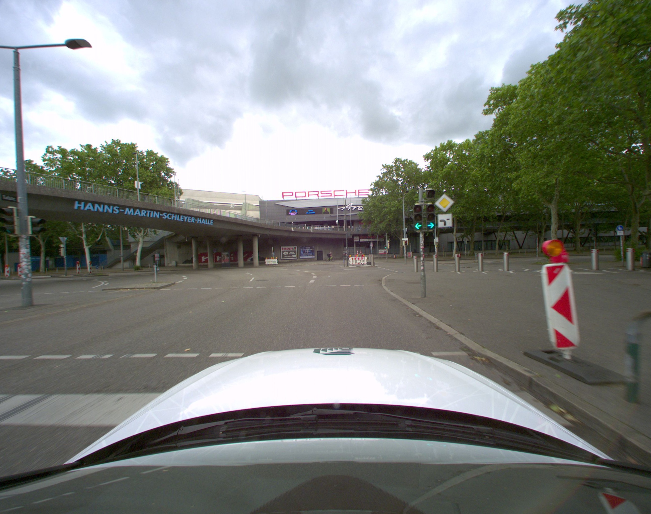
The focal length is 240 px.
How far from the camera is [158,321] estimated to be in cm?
592

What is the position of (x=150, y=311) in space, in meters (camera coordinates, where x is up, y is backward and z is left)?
(-1.61, -7.16, 5.27)

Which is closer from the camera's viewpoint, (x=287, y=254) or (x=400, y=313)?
(x=400, y=313)

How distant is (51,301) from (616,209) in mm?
78779

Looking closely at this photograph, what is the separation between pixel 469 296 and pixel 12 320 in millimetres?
12713

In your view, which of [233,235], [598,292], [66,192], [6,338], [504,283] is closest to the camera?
[6,338]

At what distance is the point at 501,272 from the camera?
621 inches

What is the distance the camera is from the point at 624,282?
927 cm

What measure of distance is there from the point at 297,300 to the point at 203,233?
108ft

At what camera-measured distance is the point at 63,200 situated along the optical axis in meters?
17.1

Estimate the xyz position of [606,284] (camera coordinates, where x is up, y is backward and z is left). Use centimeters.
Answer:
(-105, -884, -1004)

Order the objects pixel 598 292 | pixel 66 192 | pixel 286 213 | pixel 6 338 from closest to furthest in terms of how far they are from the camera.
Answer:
pixel 6 338
pixel 598 292
pixel 66 192
pixel 286 213

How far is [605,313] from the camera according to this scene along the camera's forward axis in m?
5.16

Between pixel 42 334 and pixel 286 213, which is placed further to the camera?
pixel 286 213

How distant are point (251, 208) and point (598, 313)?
251 feet

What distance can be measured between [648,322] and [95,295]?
1696cm

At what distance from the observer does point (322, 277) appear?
17.1 metres

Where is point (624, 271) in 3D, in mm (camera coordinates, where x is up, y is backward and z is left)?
(-869, -13394, -16189)

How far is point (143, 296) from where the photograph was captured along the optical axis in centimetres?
999

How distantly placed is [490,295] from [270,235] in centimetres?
3936

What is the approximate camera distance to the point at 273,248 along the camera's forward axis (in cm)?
4888

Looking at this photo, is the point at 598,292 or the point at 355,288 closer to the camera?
the point at 598,292

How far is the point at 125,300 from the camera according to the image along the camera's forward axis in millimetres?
9266
